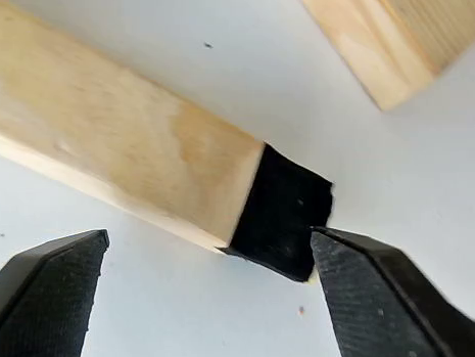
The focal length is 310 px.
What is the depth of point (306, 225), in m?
0.112
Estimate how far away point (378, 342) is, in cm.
6.5
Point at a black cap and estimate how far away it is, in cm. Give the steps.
Location: (281, 211)
Edges: (263, 266), (306, 168)
Apparent size = √((306 - 263)² + (266 - 168)²) = 107 px
Actual size ≈ 4.0 cm
Depth = focal length × actual size / apparent size = 310 × 4.0 / 107 = 11.6 cm
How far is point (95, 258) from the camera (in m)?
0.087
